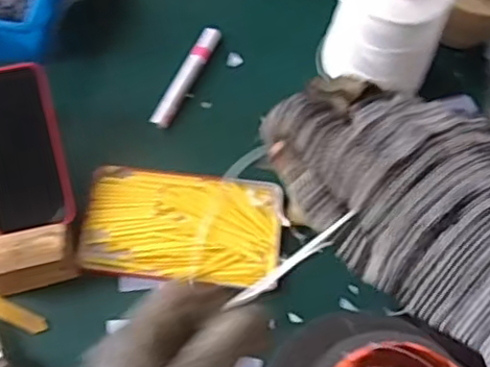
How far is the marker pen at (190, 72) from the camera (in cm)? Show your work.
Edge pixels: (215, 28), (156, 127)
Physical span across the view ≈ 13.3 cm
Span in the image = √((215 - 156)² + (127 - 28)²) = 115 px
Focal length ≈ 660 px
Distance = focal length × physical span / span in the image = 660 × 13.3 / 115 = 76.3 cm
